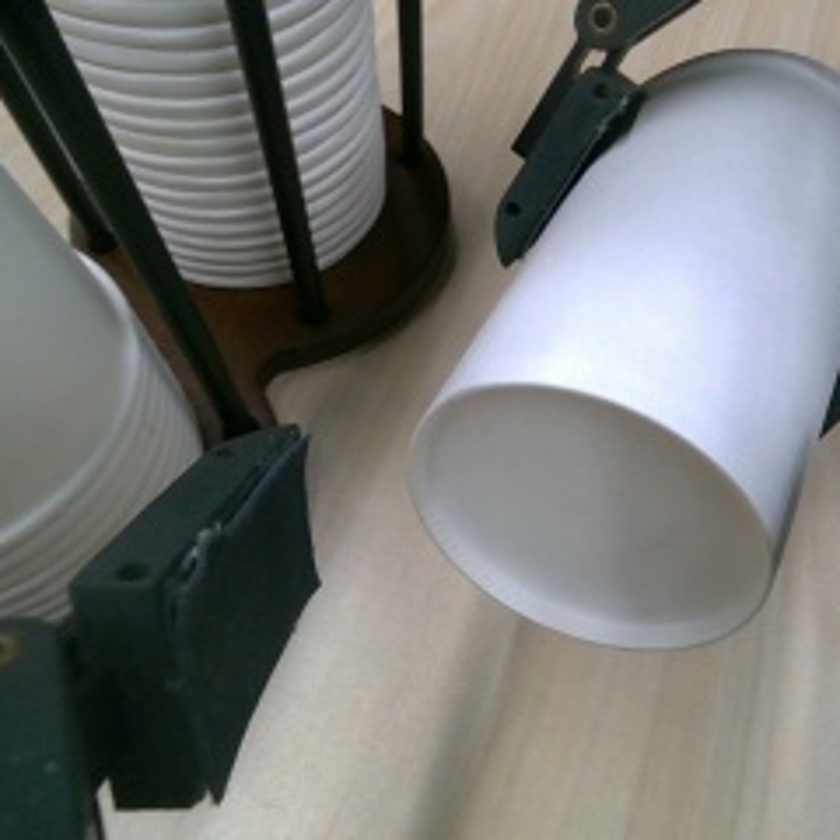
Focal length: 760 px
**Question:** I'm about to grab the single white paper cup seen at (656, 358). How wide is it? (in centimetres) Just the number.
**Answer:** 5.0

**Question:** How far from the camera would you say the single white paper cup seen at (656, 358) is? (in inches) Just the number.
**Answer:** 3.7

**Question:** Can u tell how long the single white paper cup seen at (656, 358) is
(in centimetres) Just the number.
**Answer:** 11.2

